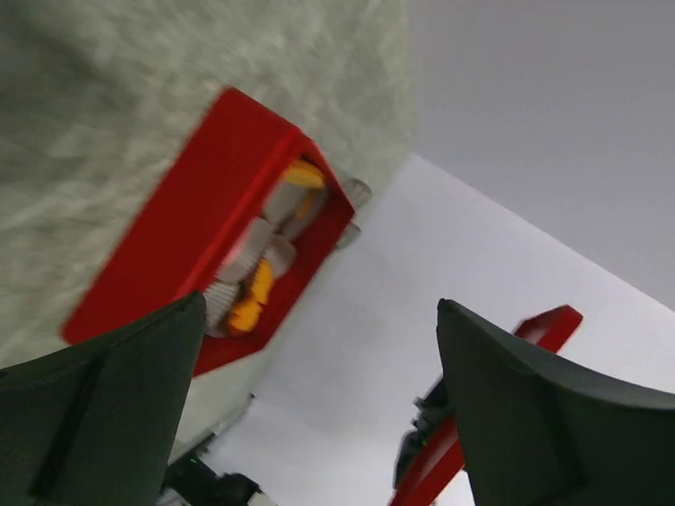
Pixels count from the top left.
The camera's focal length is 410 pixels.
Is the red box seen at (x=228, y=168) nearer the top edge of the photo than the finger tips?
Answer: Yes.
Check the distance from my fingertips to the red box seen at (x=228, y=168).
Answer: 5.2 inches.
